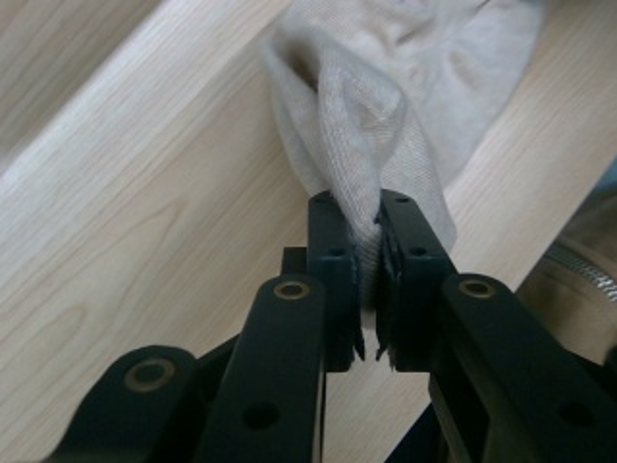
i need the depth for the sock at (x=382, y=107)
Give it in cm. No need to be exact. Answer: 13 cm
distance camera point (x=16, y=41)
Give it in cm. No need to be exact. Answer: 14 cm
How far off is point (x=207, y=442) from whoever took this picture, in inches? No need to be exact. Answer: 2 in
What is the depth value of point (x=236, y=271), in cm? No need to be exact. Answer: 15 cm
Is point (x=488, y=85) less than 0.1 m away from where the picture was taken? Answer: no
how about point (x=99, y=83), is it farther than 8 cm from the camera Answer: yes
